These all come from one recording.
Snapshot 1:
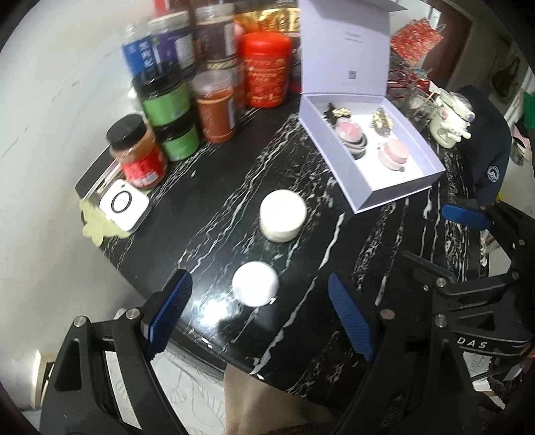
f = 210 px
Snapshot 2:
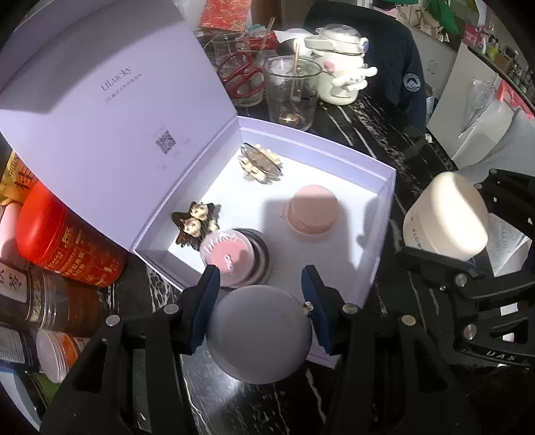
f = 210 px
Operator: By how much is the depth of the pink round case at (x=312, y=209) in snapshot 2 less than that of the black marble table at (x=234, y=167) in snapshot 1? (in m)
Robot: 0.111 meters
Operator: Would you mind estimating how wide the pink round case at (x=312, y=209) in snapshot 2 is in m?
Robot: Approximately 0.054 meters
